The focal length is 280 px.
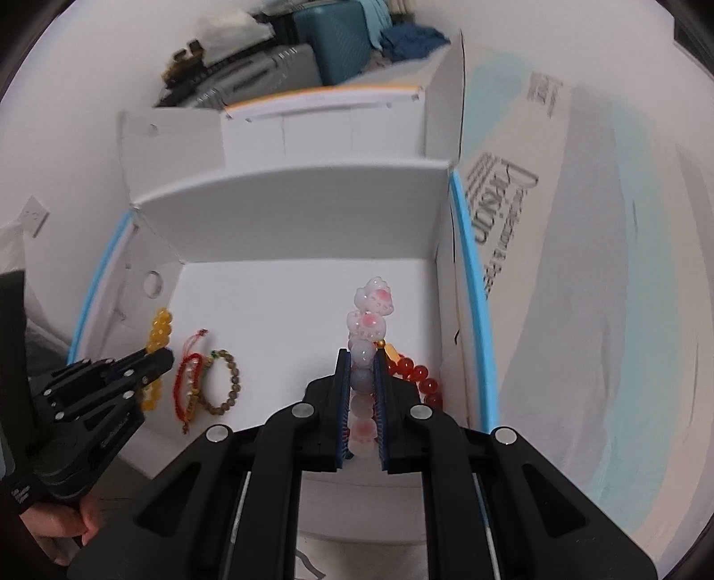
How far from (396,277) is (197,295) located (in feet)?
0.783

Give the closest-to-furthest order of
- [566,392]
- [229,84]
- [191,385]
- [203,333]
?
[566,392]
[191,385]
[203,333]
[229,84]

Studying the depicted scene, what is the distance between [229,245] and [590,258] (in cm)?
44.7

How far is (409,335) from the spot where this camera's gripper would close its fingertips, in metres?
0.125

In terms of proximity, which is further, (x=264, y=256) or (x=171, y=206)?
(x=264, y=256)

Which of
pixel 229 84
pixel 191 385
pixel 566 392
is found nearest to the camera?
pixel 566 392

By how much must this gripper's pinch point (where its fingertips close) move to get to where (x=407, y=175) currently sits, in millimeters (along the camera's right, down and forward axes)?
(32, -125, 68)

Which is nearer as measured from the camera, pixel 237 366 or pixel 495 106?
pixel 237 366

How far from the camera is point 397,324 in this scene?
25.4 cm

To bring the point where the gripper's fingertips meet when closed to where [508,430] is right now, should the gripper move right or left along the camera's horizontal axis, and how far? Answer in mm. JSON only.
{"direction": "right", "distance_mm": 42}

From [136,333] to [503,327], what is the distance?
0.394m

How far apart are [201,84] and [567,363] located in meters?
0.860

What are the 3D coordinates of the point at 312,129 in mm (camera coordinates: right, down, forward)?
(-82, -255, 375)

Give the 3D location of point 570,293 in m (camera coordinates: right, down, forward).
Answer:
(0.233, 0.003, 0.246)

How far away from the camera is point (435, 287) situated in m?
0.268

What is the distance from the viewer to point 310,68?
22.61 inches

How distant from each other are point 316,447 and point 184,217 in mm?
280

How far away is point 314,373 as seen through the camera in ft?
0.782

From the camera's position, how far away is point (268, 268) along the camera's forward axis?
300 millimetres

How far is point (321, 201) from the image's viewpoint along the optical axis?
227mm

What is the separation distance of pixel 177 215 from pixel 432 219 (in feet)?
0.858

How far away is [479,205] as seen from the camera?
12.72 inches

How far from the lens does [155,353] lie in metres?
0.158

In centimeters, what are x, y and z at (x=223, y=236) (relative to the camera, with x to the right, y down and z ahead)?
(-15.4, -5.9, 27.0)

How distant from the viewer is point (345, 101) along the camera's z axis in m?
0.349

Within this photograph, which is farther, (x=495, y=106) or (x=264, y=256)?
(x=495, y=106)

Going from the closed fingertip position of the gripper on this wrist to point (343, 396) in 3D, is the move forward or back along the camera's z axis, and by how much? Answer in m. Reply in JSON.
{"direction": "back", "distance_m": 0.040}
